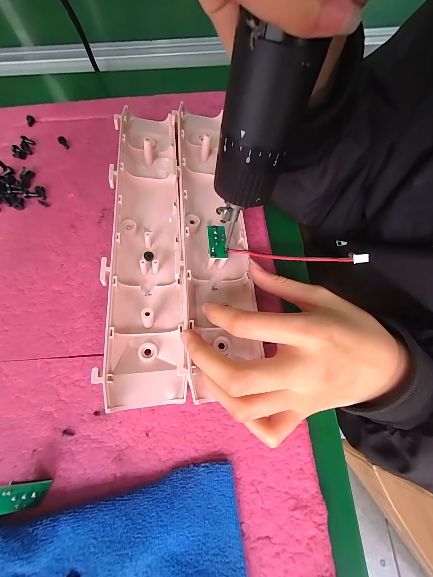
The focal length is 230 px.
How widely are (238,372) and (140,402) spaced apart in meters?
0.078

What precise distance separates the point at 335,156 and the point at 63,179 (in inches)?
9.77

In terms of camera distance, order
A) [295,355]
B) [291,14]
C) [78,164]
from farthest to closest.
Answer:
1. [78,164]
2. [295,355]
3. [291,14]

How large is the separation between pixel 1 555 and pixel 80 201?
0.246 m

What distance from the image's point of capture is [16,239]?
8.26 inches

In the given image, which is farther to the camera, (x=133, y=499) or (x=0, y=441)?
(x=0, y=441)

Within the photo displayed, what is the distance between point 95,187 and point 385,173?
0.900ft

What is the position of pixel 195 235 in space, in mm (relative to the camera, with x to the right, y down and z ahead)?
(-19, -47, 207)

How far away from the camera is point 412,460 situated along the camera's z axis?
149 mm

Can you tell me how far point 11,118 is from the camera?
10.54 inches

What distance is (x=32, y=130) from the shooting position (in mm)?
259

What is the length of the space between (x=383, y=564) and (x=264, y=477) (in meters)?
1.018

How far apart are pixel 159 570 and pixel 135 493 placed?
0.122 feet

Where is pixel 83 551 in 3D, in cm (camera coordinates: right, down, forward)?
(-7.1, 14.1, 12.5)

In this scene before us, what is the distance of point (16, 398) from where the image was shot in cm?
16.4

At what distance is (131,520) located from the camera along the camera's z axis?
0.129 meters

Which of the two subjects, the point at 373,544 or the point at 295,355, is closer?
the point at 295,355

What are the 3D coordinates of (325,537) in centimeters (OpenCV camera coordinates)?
(6.3, 14.3, 13.5)

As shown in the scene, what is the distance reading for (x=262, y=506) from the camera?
13.9 centimetres

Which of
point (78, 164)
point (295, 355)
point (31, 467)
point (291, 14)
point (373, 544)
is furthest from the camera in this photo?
point (373, 544)

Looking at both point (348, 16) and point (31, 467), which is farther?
point (31, 467)

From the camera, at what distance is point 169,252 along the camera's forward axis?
0.200 metres

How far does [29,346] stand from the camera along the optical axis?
17.6 centimetres
